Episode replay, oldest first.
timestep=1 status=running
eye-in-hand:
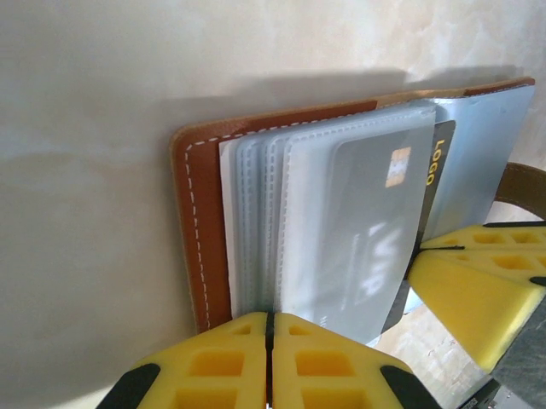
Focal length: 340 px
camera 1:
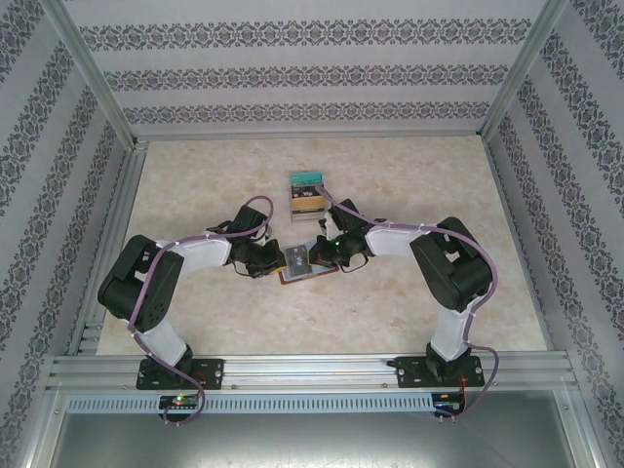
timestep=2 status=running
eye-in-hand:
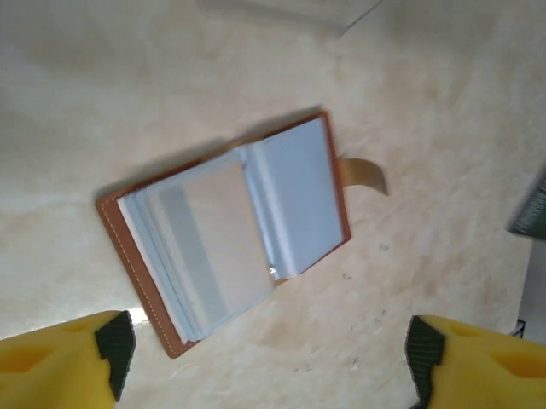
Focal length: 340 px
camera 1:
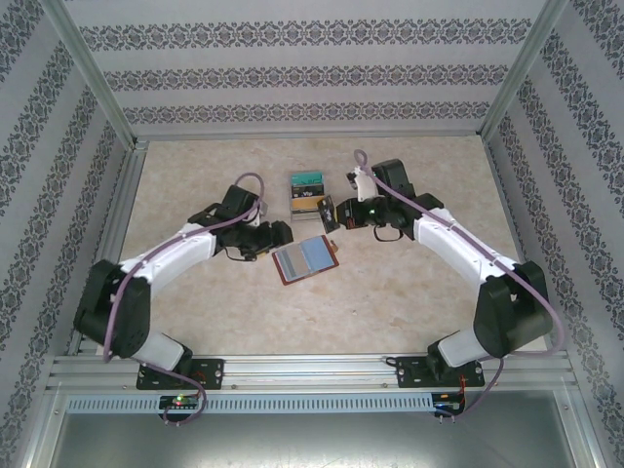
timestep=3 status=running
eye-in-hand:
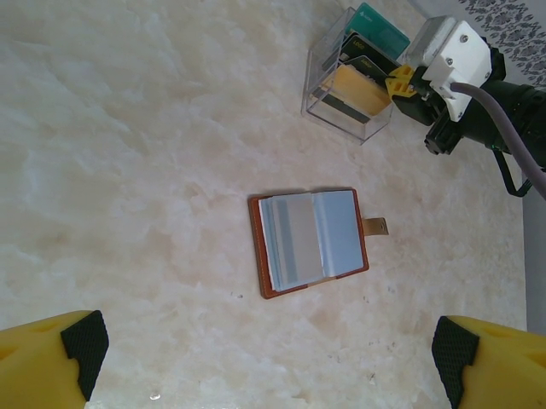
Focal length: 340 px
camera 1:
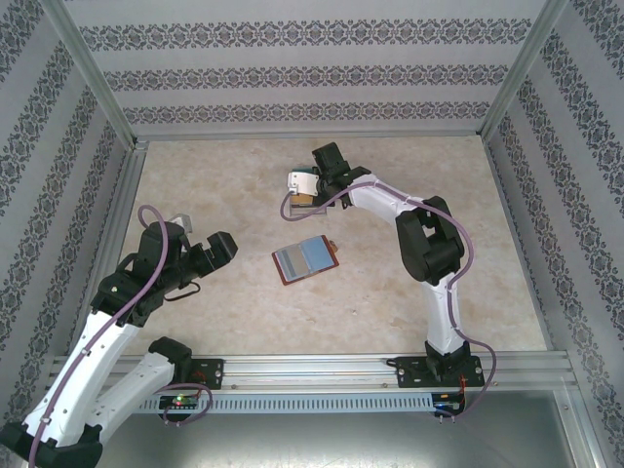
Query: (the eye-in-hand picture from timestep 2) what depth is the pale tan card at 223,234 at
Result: 19.1 cm
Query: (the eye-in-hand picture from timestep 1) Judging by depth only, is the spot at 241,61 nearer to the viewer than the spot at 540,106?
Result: yes
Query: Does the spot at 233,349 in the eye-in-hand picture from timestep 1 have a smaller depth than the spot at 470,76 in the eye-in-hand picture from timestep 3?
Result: yes
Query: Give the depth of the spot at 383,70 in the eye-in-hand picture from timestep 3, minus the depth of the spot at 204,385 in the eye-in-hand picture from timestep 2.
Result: 18.5 cm
